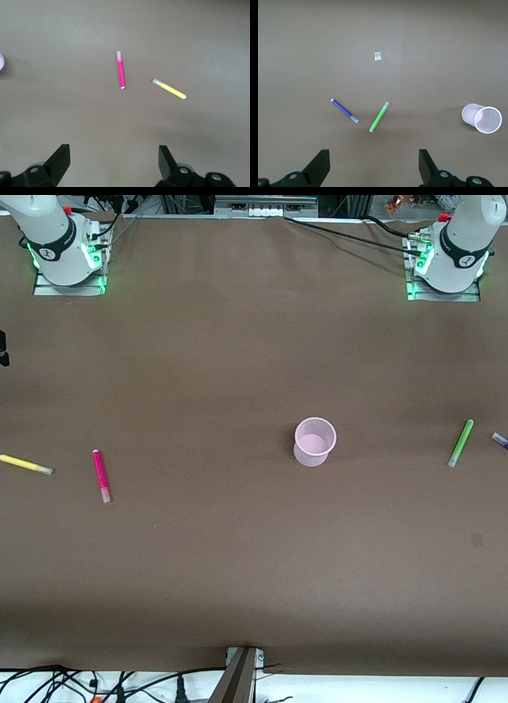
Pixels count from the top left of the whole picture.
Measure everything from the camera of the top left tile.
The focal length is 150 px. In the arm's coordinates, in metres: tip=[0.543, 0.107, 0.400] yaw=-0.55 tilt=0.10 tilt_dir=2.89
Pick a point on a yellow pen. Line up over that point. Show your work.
Yellow pen: at (169, 88)
Spot straight below the gripper: (132, 94)
Gap right in the picture ≈ 0.135 m
Gap up in the picture ≈ 0.021 m
Picture right, in the arm's axes = (cos(yaw), sin(yaw)) = (cos(-0.55), sin(-0.55)) = (0.853, -0.523)
Picture up, in the arm's axes = (-sin(yaw), cos(yaw)) = (0.523, 0.853)
Move = gap right × picture right + gap up × picture up = 0.135 × (0.853, -0.523) + 0.021 × (0.523, 0.853) = (0.126, -0.053) m
New position = tip + move = (0.543, 0.107) + (0.126, -0.053) = (0.669, 0.054) m
Length of the move = √(0.126² + (-0.053)²) = 0.137 m
Lined up before moving (within 0.02 m)? 0.137 ≥ 0.02, so no
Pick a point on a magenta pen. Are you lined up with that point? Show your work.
Magenta pen: at (121, 69)
Spot straight below the gripper: (132, 94)
Gap right in the picture ≈ -0.037 m
Gap up in the picture ≈ 0.091 m
Picture right, in the arm's axes = (cos(yaw), sin(yaw)) = (cos(-0.55), sin(-0.55)) = (0.853, -0.523)
Picture up, in the arm's axes = (-sin(yaw), cos(yaw)) = (0.523, 0.853)
Move = gap right × picture right + gap up × picture up = -0.037 × (0.853, -0.523) + 0.091 × (0.523, 0.853) = (0.016, 0.097) m
New position = tip + move = (0.543, 0.107) + (0.016, 0.097) = (0.559, 0.204) m
Length of the move = √(0.016² + 0.097²) = 0.098 m
Lined up (within 0.02 m)? 0.098 ≥ 0.02, so no
